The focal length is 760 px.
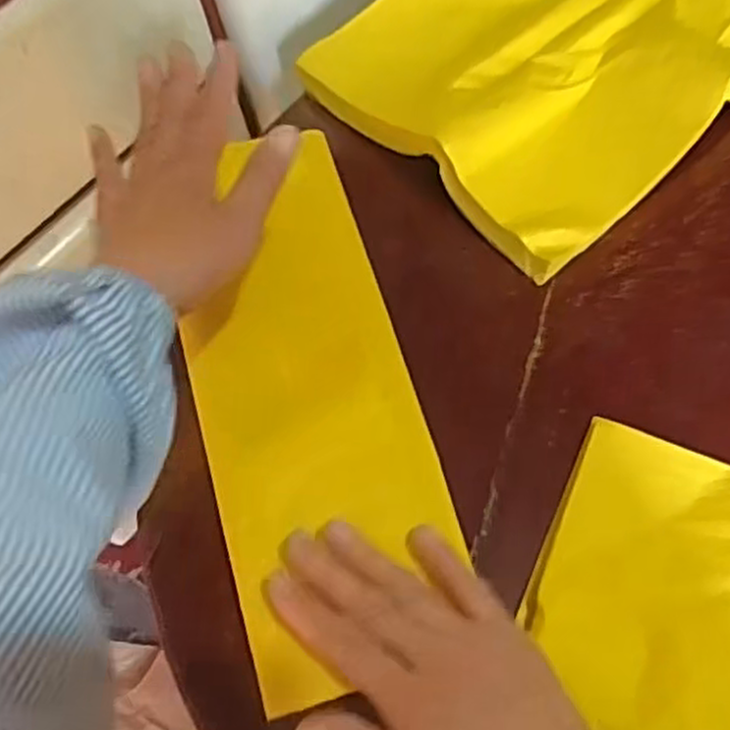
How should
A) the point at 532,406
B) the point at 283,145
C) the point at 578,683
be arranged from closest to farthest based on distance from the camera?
the point at 578,683 → the point at 283,145 → the point at 532,406

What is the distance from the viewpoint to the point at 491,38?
556 mm

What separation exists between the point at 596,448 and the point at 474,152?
0.21 metres

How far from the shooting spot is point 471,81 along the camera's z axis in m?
0.53

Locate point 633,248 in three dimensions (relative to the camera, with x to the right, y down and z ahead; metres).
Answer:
(0.178, -0.076, 0.503)

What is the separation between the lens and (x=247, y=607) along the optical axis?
0.39m

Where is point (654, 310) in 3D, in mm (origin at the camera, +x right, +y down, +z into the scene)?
(185, -33, 478)

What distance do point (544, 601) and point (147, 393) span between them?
0.718ft

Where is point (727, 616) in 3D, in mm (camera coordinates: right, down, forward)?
(188, 130, 370)

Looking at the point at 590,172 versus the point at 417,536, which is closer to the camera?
the point at 417,536

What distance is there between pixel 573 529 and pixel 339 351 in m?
0.17

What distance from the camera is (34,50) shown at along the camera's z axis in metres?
0.47

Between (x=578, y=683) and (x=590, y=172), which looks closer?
(x=578, y=683)

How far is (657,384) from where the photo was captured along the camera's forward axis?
45.6cm

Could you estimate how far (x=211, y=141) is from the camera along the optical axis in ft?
1.36

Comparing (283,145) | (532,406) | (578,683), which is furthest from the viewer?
(532,406)

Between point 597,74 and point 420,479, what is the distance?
12.37 inches

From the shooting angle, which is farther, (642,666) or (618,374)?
(618,374)

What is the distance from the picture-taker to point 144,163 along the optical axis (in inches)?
16.38

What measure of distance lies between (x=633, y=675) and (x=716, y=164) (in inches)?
13.88

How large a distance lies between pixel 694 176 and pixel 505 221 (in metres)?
0.15

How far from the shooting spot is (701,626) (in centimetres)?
37.0

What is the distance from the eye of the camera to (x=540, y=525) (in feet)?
1.36
